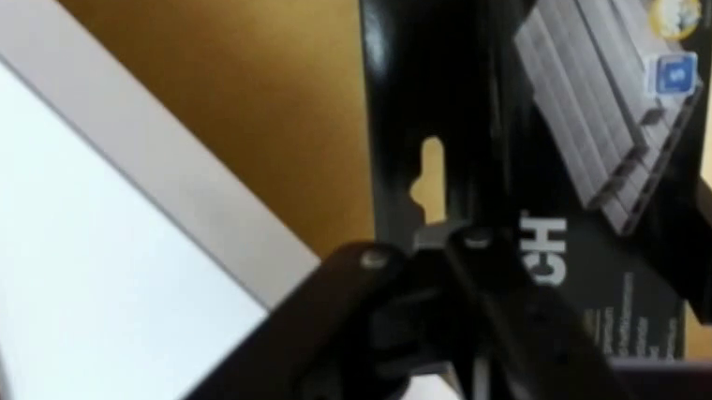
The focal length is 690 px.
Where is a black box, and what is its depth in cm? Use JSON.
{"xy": [538, 62], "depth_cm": 12.9}
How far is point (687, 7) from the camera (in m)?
0.13
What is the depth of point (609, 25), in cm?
12.7
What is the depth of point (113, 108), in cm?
21.8
